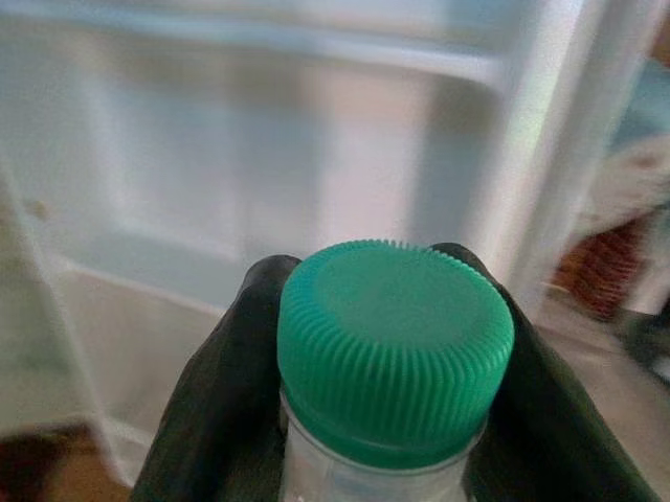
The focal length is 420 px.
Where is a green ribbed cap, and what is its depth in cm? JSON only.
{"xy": [417, 309], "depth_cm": 6.2}
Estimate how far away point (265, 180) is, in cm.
33.2
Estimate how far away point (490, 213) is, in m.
0.207
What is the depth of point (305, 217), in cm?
33.7
